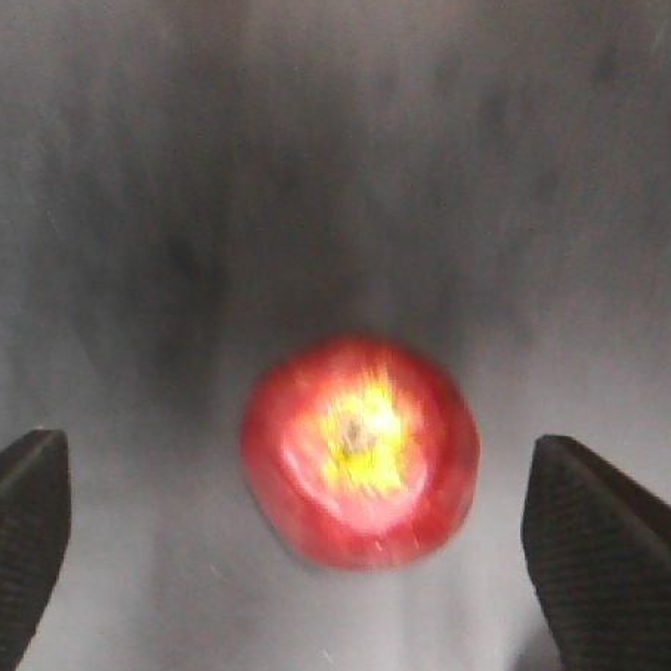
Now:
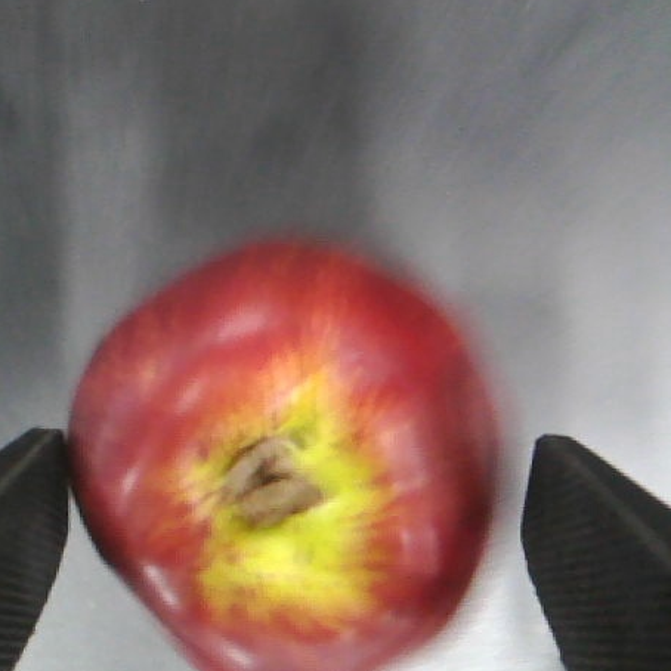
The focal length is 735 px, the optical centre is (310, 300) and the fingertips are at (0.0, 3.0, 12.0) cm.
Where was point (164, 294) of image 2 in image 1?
[299, 356]
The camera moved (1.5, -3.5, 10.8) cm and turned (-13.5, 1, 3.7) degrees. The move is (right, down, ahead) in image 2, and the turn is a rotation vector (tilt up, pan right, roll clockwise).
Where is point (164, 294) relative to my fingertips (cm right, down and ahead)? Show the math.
Same point in image 1: (299, 356)
Lens distortion: small
Without the rotation = (299, 356) rotated by (13.5, -1, -3.7) degrees = (284, 183)
Disparity in x = 284 - 164 = 120 px
Pixels from centre = 284 - 310 = -26 px
Depth = (focal length * move right - pixels from centre * move ahead) / disparity = (735 * 1.5 - (-26) * 10.8) / 120 = (1102.5 - (-280.8)) / 120 = 1383.3 / 120 = 11.5 cm
Right of the camera = (x - centre x) * depth / focal length = (164 - 310) * 11.5 / 735 = -2.3 cm
Down from the camera = (y - centre y) * depth / focal length = (294 - 300) * 11.5 / 735 = -0.1 cm
Offset = (right, down, depth) - fingertips = (-2.3, -0.1, 11.5) - (0.0, 3.0, 12.0) = (-2.3, -3.1, -0.5) cm
Would closing now pinch that exact spot? no
